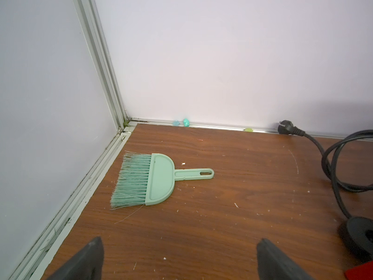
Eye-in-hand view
Check which of the surface at (x=229, y=40) and the surface at (x=314, y=113) is farther from the camera.
Answer: the surface at (x=314, y=113)
For this image, is the camera closer to the surface at (x=63, y=36) or not, when compared with the surface at (x=233, y=102)? Answer yes or no.
Answer: yes
For the log: distance between the surface at (x=205, y=57) and the green brush @ (x=148, y=180)?
Answer: 11.6 inches
The surface at (x=136, y=24) or the green brush @ (x=148, y=180), farther from camera?
Answer: the surface at (x=136, y=24)
Say how far the surface at (x=63, y=36) is from the surface at (x=136, y=24).
Answer: 5.9 inches
Say the depth of the surface at (x=303, y=118).
Answer: 17.2 inches
How far into the scene is the surface at (x=205, y=57), counting from the camera?
Answer: 15.2 inches
